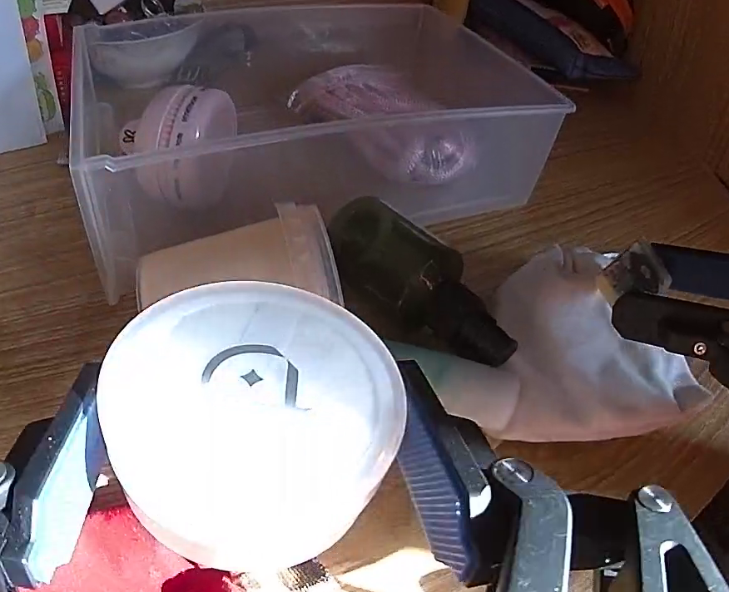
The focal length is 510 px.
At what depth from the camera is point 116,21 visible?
0.286 metres

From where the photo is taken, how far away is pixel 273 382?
10.3 cm

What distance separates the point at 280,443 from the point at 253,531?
0.73 inches

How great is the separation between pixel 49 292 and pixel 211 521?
183mm

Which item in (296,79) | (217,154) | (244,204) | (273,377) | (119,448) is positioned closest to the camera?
(119,448)

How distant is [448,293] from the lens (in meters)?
0.202

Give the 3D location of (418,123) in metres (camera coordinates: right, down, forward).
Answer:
(0.025, -0.074, 0.214)

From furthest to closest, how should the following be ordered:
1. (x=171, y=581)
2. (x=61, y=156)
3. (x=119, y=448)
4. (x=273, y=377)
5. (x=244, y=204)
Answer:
(x=61, y=156) → (x=244, y=204) → (x=171, y=581) → (x=273, y=377) → (x=119, y=448)

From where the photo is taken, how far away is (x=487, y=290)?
0.257 m

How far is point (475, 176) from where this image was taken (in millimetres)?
265

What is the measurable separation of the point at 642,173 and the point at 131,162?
0.382 metres

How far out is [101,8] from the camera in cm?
28.0

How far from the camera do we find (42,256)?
0.221 meters

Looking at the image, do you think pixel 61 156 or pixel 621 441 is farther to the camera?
pixel 61 156

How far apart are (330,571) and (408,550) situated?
0.093ft

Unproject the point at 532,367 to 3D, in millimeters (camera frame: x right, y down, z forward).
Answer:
(67, 29, 195)

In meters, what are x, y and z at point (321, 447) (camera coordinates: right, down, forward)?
(-0.007, 0.029, 0.095)

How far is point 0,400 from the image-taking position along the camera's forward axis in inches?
6.63

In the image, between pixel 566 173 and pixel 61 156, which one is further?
pixel 566 173

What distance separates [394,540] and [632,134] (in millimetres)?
417

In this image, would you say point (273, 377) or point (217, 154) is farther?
point (217, 154)

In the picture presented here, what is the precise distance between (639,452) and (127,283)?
249 mm

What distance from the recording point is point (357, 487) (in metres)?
0.091
